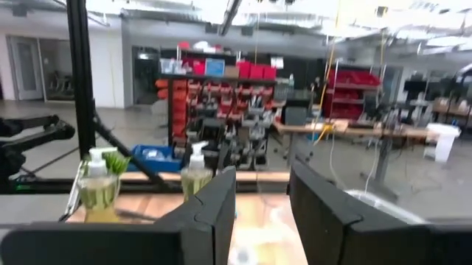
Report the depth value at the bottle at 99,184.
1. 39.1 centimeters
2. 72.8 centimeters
1.
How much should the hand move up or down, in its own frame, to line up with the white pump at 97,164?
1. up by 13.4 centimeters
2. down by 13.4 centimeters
2.
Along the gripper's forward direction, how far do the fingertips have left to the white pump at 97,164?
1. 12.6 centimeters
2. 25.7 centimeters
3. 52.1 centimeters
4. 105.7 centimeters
2.
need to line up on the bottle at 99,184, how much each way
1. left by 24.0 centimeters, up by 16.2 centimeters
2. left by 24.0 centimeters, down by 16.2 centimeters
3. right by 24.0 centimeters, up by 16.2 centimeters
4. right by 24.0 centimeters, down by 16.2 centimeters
2.
